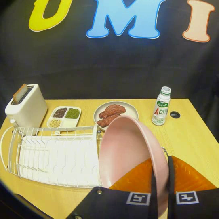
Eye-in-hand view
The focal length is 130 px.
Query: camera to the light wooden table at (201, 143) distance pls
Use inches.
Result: 17 in from the camera.
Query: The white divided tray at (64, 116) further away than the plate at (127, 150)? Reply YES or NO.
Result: YES
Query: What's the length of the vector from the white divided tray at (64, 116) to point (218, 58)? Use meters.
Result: Straight line: 0.92 m.
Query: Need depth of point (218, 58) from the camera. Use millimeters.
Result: 520 mm from the camera.
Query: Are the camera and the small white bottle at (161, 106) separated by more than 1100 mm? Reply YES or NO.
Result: NO
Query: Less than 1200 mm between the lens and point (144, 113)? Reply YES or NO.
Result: YES
